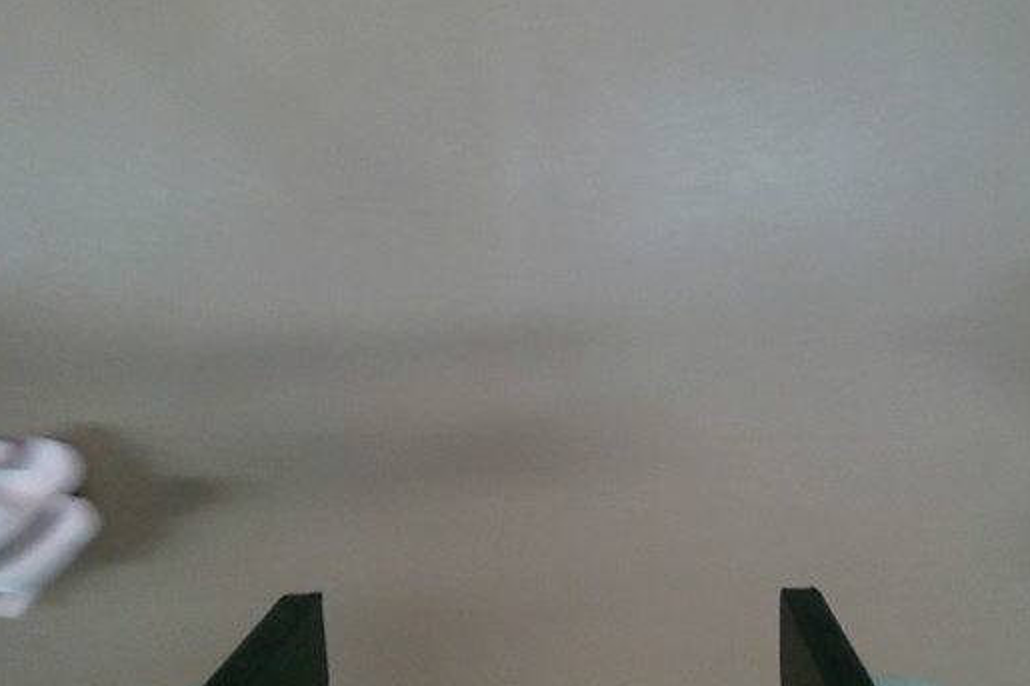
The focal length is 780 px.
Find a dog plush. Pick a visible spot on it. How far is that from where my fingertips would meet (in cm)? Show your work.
Where the fingertips would meet: pixel (553, 603), depth ≈ 16.4 cm
Dog plush: pixel (23, 517), depth ≈ 58.5 cm
Forward = object depth - fingertip depth = 58.5 - 16.4 = 42.1 cm
Right of the fingertips ≈ -43.3 cm
Down from the fingertips ≈ 9.0 cm
Distance = sqrt(forward^2 + right^2 + down^2) = sqrt(42.1^2 + (-43.3)^2 + 9.0^2) = 61.1 cm
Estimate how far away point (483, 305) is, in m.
0.63
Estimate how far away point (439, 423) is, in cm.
64.1
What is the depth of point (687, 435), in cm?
63.6
